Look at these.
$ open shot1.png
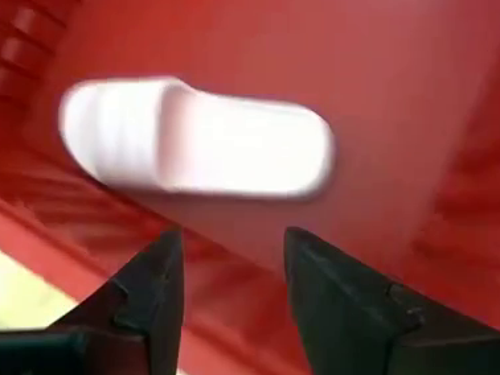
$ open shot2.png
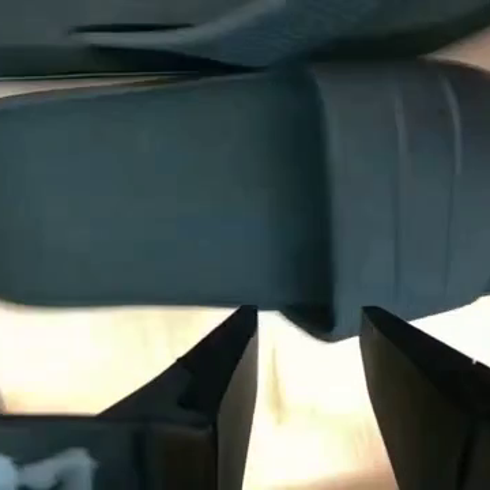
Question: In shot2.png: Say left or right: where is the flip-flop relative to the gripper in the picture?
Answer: right

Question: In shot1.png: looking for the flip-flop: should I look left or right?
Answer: left

